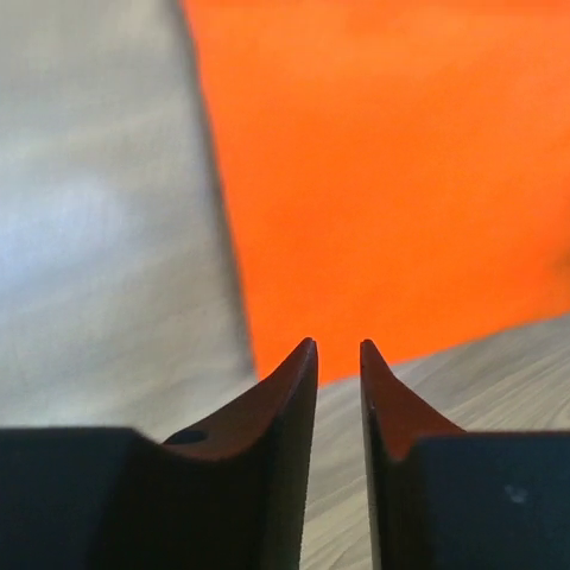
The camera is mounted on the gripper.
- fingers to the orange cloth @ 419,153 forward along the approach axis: 0.119 m.
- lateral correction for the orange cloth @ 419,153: Right.
